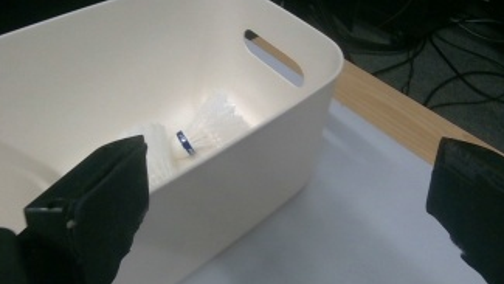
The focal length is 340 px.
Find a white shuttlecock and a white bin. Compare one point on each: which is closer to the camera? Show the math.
White shuttlecock: pixel (216, 124), depth ≈ 37.1 cm
White bin: pixel (36, 93), depth ≈ 28.0 cm
Compare the depths: 28.0 < 37.1
Closer: white bin
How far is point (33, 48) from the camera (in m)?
0.259
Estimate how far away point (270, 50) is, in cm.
50.6
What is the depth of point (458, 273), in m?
0.278
